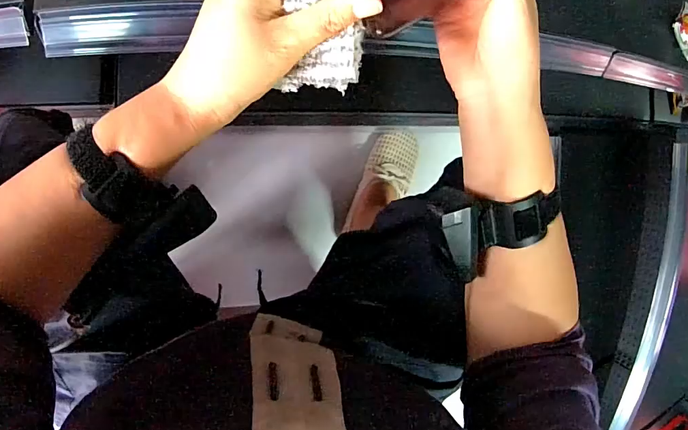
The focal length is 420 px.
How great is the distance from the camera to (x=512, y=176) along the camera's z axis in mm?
270

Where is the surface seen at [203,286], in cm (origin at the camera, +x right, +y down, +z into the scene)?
(-25.7, 13.9, 75.0)

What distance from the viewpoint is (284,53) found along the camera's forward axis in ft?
0.71

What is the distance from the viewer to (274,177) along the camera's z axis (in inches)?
29.35

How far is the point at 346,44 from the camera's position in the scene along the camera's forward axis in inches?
8.80

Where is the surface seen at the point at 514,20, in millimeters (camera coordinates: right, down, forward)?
(108, -112, 221)

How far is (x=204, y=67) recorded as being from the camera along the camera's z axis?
21.8 centimetres

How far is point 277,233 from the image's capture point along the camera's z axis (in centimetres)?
78.1

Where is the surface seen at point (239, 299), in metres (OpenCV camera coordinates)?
(-0.193, 0.164, 0.774)

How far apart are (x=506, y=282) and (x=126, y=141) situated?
10.94 inches

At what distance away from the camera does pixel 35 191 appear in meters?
0.20

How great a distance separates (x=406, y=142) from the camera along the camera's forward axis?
2.650 ft

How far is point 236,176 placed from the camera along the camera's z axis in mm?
717

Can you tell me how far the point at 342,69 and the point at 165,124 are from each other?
106mm
